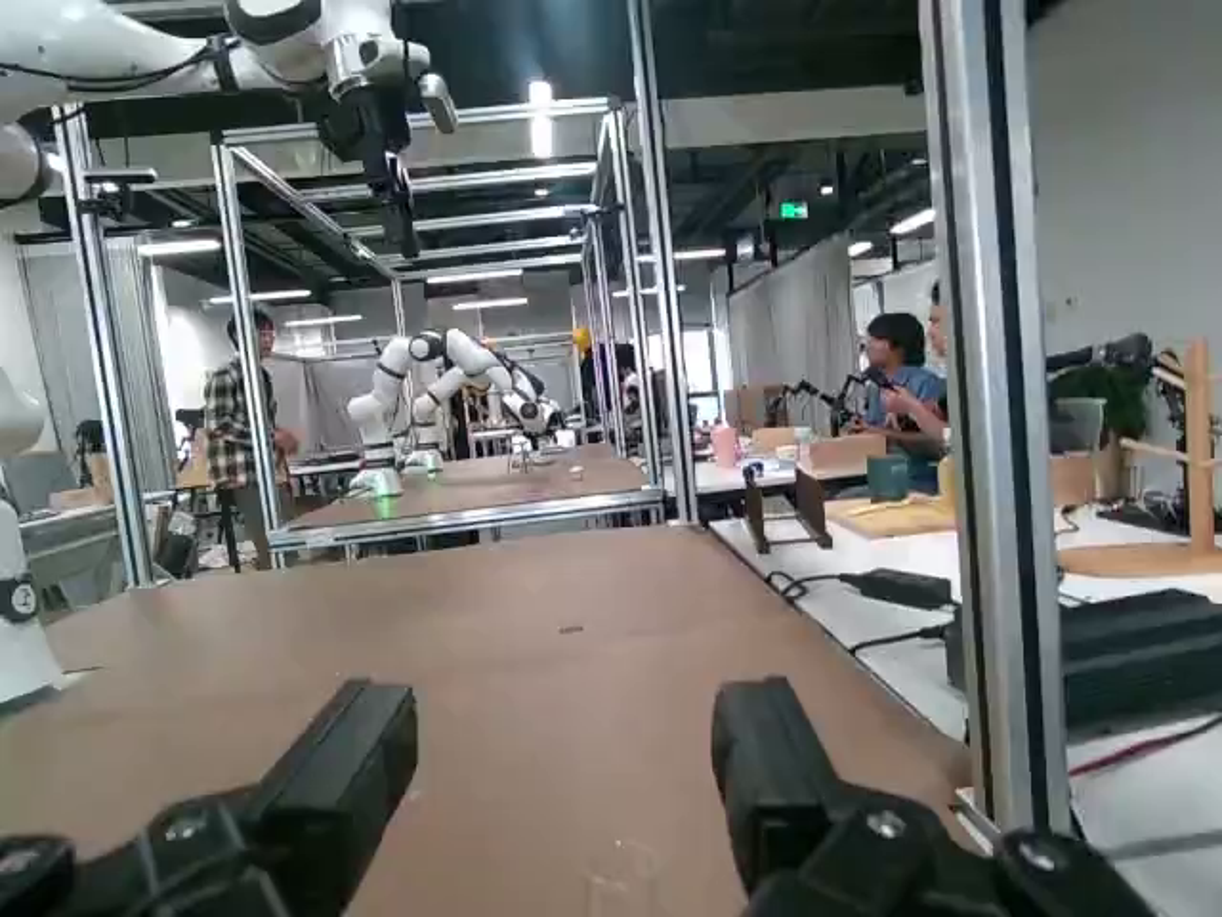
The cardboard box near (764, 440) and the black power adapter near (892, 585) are 2001 mm apart.
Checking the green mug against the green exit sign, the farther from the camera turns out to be the green exit sign.
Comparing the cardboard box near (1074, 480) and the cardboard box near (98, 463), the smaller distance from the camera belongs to the cardboard box near (1074, 480).
